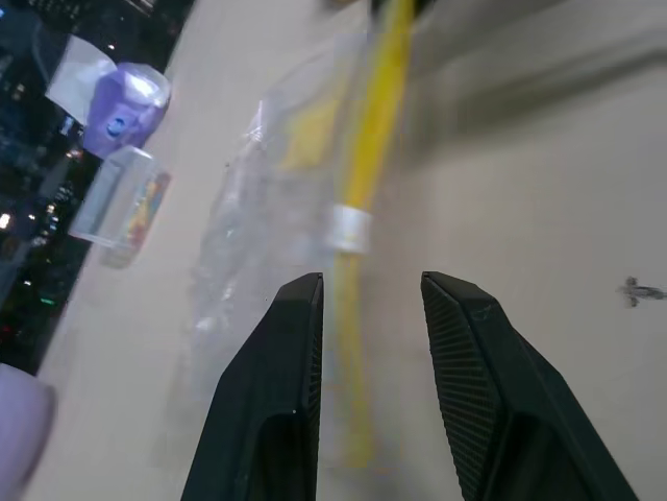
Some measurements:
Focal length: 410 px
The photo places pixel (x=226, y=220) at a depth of 261 millimetres.
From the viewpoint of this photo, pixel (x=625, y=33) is 132 millimetres away.
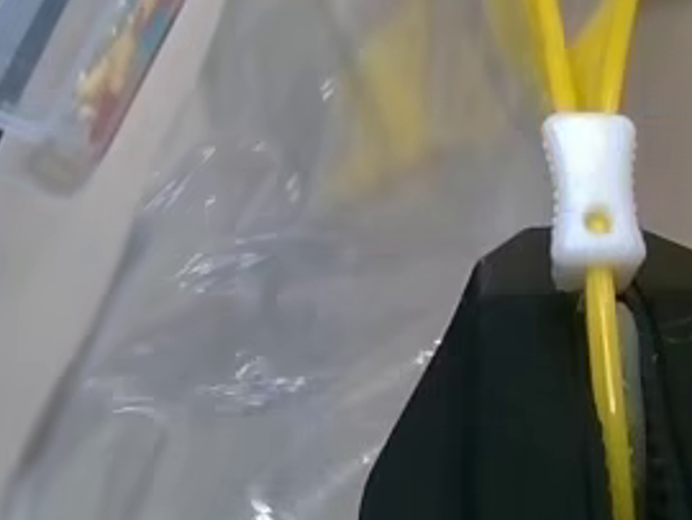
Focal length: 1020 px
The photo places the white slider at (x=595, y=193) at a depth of 78 millimetres.
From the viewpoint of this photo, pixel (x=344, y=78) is 210 millimetres away.
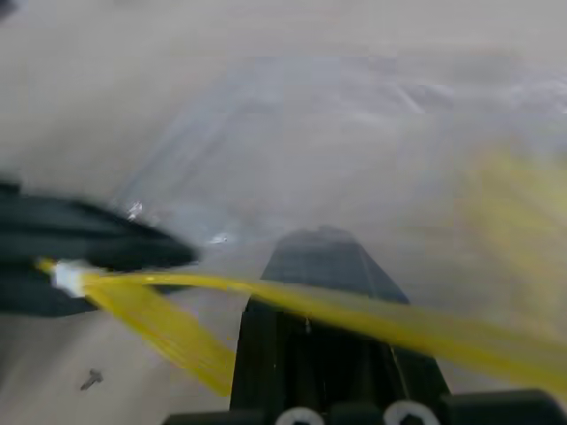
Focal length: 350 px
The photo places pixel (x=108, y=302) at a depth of 126 millimetres.
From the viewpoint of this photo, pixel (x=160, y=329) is 115 millimetres away.
